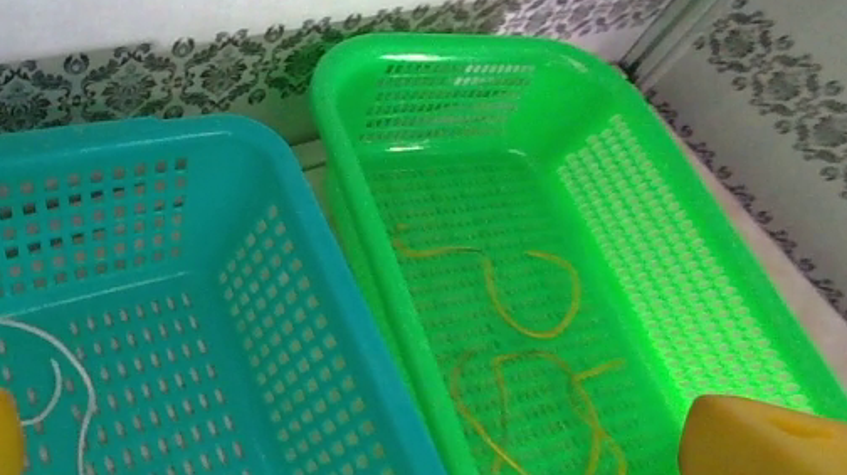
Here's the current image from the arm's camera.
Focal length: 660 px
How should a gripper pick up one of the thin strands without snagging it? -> Pinch it lightly at a raised part and lift slowly so it doesn't catch in the holes below.
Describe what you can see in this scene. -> Two plastic baskets with perforated sides and bottoms sit next to each other, a teal one on the left and a bright green one on the right. Thin yellow strands lie in the green basket, and a white strand lies in the teal one. Behind them are pale surfaces with dark ornamental patterns, and yellow gripper tips show at the lower edges.
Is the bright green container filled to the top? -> No, it's mostly empty.
Is the green basket seen at column 491, row 54 rightward of where the gripper currently is? -> Yes.
If the end effector travels 40cm straight along where it's pointed, does it stop short of the teal basket seen at column 239, row 138? -> No.
Please say if the teal basket seen at column 239, row 138 is on the left or right of the tool. -> left
